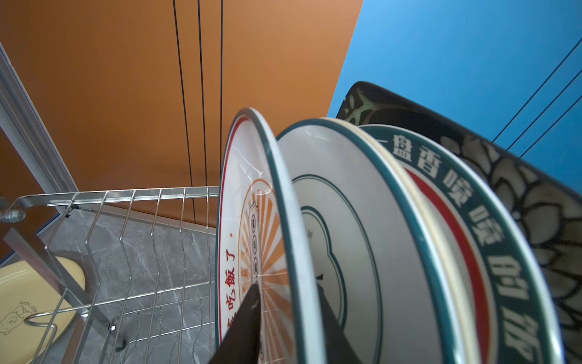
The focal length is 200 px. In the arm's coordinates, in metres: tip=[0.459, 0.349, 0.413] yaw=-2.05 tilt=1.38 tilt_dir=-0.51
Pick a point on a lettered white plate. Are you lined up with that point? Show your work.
Lettered white plate: pixel (261, 247)
Where the gripper would land if lowered straight down: (281, 293)
Error right in the image ≈ -0.009 m
Error up in the image ≈ 0.041 m
Image right, in the arm's axes = (cos(yaw), sin(yaw)) = (cos(-2.05), sin(-2.05)) = (-0.461, -0.887)
Image up, in the arm's axes = (-sin(yaw), cos(yaw)) = (0.887, -0.461)
Move = error right × image right + error up × image up = -0.009 × (-0.461, -0.887) + 0.041 × (0.887, -0.461) = (0.041, -0.011) m
New position = tip + move = (0.459, 0.349) + (0.041, -0.011) = (0.500, 0.338) m
Length of the move = √(0.041² + (-0.011)²) = 0.042 m
Lined up (within 0.02 m)? 0.042 ≥ 0.02, so no
